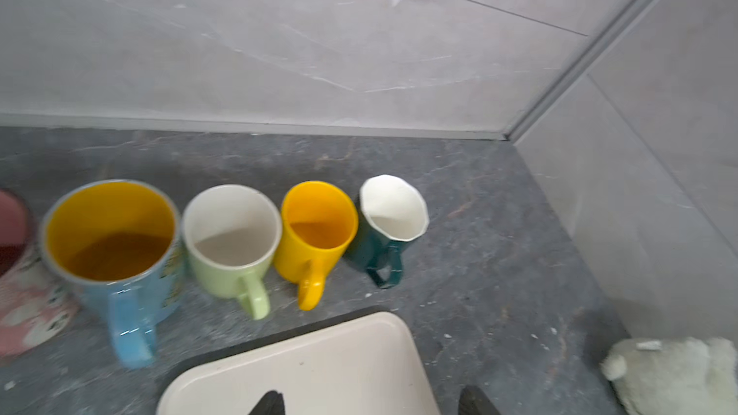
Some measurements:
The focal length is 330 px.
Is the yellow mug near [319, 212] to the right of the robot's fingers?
No.
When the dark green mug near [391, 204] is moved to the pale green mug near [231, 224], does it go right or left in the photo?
Left.
